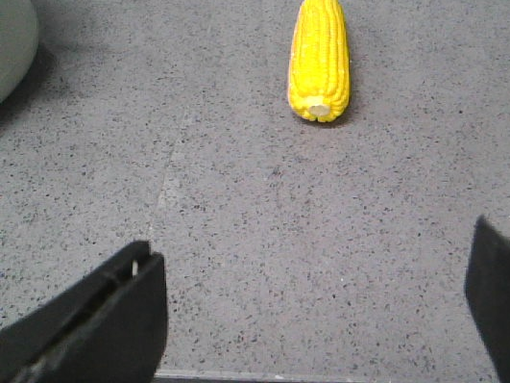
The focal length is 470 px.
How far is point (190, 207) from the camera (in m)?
0.342
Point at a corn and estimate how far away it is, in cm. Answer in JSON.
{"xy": [319, 70], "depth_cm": 37.7}
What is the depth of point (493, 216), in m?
0.339
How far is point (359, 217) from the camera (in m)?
0.337
